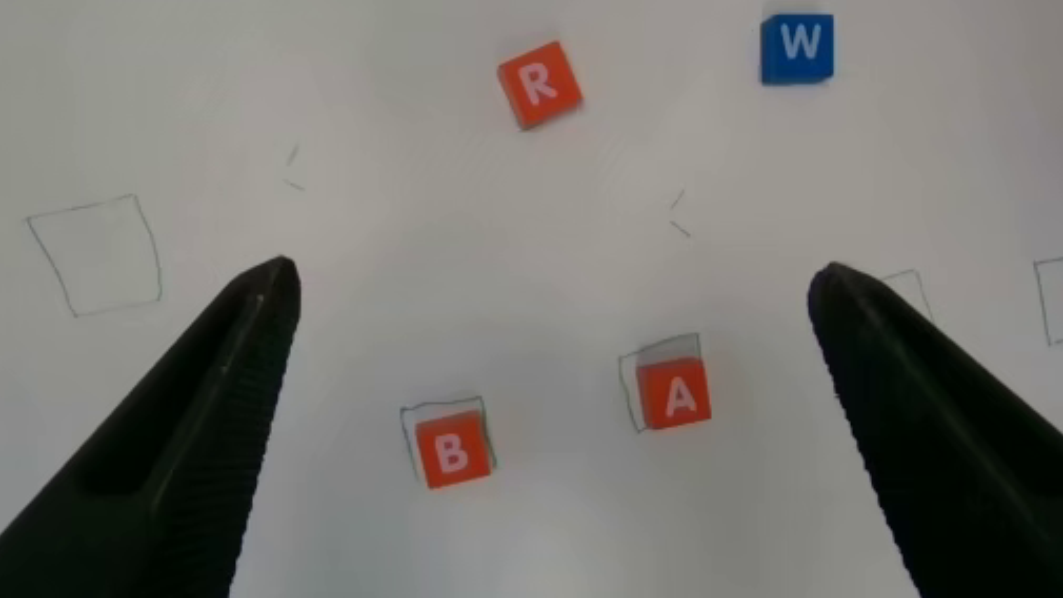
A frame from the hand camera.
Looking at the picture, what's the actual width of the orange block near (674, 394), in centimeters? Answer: I'd put it at 3.2 cm.
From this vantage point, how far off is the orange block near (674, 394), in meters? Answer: The camera is 0.324 m from the orange block near (674, 394).
